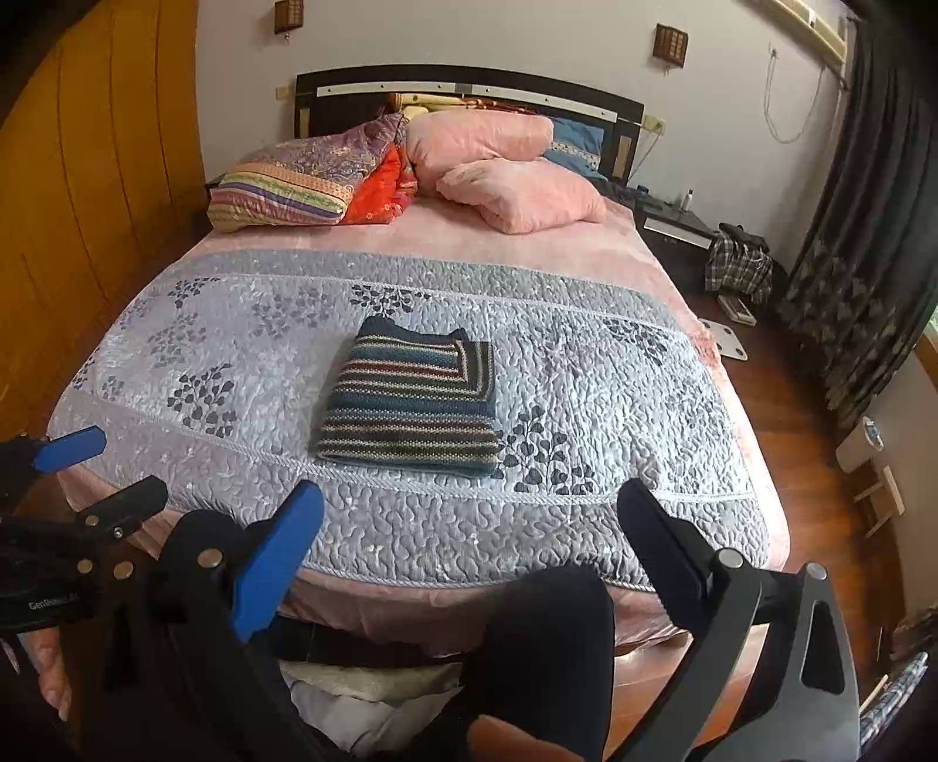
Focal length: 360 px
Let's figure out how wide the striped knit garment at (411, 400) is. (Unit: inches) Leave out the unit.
9.8
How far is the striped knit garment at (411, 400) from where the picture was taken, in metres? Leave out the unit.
0.530
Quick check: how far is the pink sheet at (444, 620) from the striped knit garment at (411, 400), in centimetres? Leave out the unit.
33.9
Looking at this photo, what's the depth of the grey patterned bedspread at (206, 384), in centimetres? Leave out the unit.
56.2
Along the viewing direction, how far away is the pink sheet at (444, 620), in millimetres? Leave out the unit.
452
